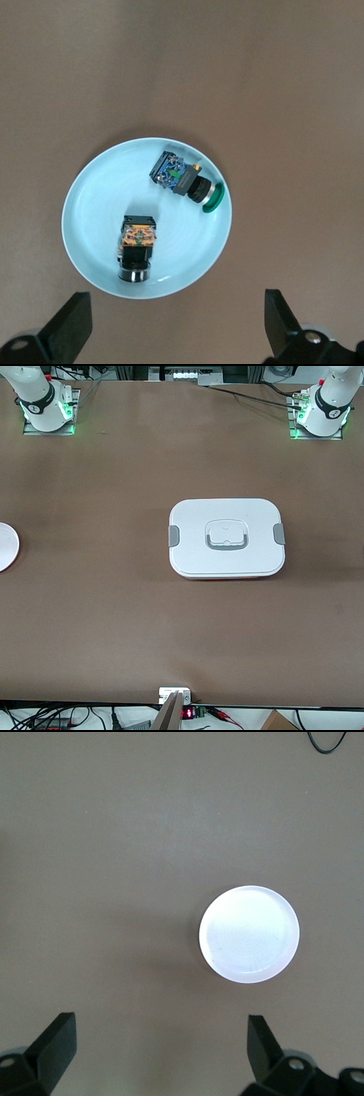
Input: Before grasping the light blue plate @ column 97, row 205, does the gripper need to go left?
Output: yes
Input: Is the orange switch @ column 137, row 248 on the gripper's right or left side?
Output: left
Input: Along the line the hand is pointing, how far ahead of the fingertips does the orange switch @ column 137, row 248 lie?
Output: 0.146 meters
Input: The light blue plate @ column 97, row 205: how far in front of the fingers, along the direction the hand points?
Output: 0.152 meters
